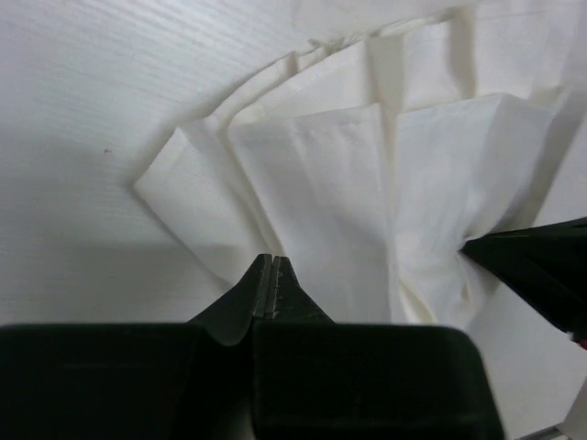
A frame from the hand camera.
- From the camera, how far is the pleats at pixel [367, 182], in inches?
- 7.6 inches
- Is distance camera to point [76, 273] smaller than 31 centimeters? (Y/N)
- Y
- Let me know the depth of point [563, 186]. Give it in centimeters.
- 35.0 centimeters
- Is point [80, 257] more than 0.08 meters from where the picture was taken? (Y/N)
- Y
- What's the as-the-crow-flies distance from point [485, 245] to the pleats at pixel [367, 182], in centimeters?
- 13.0 centimeters
